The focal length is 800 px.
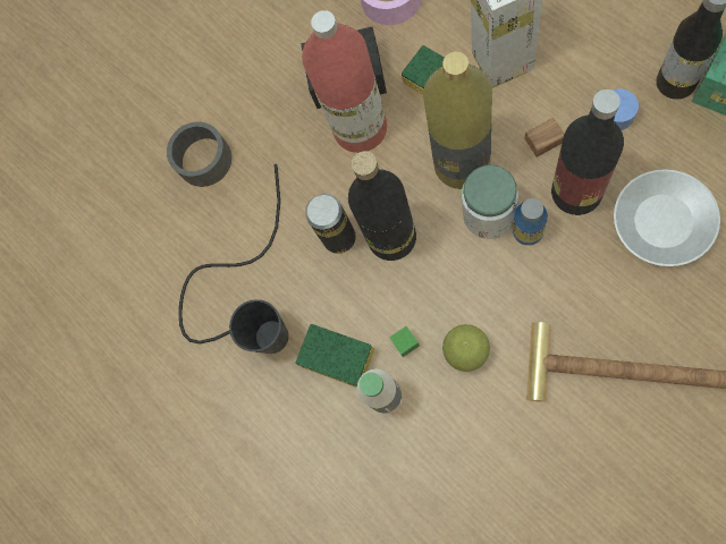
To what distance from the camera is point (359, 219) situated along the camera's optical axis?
41.54 inches

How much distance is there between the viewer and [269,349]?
1.145 metres

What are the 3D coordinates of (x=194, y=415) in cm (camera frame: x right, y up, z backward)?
(-25.4, -21.6, -120.8)

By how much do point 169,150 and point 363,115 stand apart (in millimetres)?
330

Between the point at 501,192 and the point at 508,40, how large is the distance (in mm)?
227

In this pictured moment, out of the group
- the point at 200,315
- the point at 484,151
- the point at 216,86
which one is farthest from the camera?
the point at 216,86

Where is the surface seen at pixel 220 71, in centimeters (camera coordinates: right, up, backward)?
(-24.0, 33.7, -134.9)

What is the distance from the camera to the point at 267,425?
3.900ft

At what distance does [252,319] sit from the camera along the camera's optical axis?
3.901 feet

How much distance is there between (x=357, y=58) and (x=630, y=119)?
0.434 m

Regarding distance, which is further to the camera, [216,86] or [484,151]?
[216,86]

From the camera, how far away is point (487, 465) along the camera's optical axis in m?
1.130

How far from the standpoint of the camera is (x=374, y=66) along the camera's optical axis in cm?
123.9

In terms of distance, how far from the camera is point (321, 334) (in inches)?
46.13

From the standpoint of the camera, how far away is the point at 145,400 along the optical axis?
1225 millimetres

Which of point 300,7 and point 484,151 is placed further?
point 300,7

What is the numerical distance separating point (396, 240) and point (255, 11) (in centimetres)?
51.8

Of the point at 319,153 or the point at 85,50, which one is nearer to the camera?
the point at 319,153

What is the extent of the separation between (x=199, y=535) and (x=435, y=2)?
91.6 cm

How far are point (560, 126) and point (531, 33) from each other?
158mm

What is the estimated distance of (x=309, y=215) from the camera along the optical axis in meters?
1.118

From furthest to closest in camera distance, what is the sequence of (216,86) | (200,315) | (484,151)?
1. (216,86)
2. (200,315)
3. (484,151)

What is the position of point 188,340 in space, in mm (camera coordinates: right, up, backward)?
(-268, -106, -1234)
